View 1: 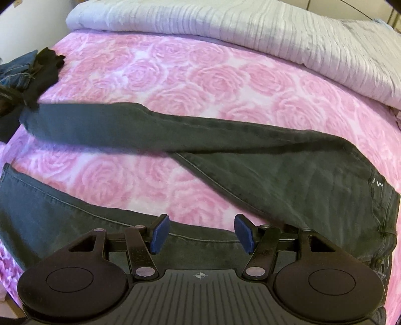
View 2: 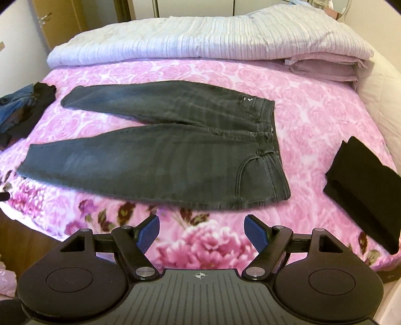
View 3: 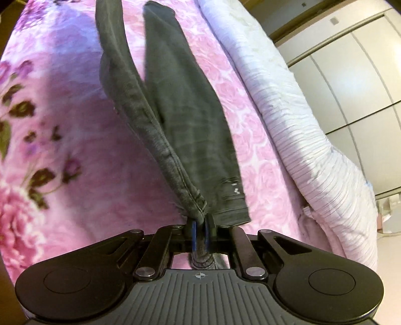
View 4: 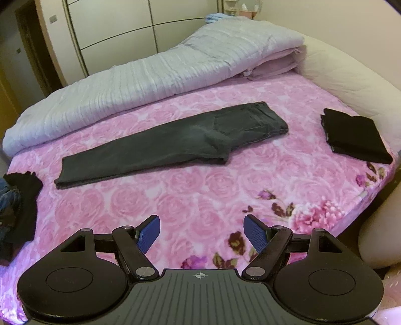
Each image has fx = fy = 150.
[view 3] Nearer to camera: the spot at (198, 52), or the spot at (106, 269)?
spot at (106, 269)
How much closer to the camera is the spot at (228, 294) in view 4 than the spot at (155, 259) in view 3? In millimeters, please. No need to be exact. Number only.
22
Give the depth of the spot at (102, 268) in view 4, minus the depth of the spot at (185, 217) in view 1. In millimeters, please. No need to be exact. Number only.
-152
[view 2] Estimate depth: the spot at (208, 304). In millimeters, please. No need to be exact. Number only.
39
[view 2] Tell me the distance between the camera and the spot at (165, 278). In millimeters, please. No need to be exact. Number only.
53
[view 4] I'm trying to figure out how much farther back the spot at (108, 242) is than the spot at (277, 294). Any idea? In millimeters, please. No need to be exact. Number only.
36
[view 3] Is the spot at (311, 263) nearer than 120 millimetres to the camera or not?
Yep.
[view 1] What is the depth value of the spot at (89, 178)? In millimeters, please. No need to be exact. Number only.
214
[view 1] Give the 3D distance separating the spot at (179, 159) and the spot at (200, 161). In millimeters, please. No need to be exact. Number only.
30
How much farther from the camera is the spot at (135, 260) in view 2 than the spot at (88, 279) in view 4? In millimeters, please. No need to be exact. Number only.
21
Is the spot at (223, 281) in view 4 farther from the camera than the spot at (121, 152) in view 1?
Nope.
